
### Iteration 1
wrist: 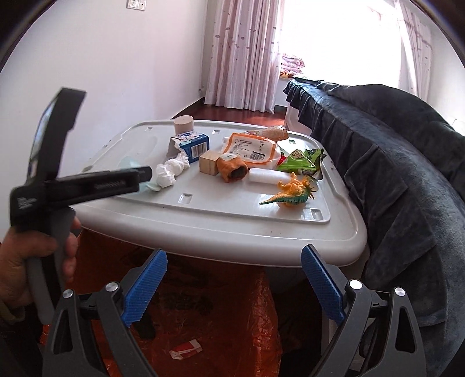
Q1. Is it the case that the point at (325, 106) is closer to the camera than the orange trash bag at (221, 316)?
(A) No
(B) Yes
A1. A

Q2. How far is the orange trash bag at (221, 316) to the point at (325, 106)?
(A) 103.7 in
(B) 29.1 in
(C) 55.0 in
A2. B

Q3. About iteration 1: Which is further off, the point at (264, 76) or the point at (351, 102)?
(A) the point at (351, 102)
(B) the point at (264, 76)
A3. B

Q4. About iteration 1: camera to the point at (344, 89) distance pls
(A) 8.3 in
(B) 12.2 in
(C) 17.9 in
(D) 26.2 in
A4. C


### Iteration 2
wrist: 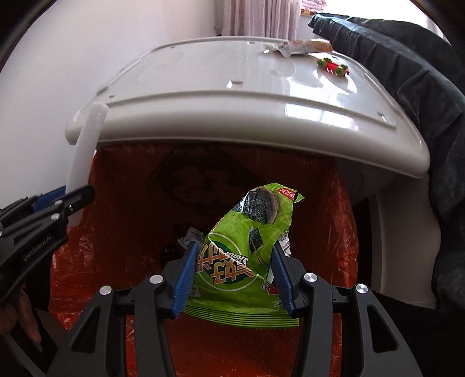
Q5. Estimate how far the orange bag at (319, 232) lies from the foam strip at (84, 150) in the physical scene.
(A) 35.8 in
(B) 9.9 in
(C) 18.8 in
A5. B

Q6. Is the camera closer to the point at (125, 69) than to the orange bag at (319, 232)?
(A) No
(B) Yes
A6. A

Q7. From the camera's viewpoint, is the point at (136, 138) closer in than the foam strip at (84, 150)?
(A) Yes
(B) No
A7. B

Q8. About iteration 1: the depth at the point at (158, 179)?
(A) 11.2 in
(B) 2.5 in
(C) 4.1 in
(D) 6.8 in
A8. A

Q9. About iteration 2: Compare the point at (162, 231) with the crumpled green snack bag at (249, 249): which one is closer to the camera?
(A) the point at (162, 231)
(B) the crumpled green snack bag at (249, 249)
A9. B

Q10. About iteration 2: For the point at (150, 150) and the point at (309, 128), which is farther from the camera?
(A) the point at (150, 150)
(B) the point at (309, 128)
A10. A

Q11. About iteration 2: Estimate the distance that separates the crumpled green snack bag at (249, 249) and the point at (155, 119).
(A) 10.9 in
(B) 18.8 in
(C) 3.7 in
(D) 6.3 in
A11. D

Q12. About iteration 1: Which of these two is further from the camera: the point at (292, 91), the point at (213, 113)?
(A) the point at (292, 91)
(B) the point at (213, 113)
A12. B

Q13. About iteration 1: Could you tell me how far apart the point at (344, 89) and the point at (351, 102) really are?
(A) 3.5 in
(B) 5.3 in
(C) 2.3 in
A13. C

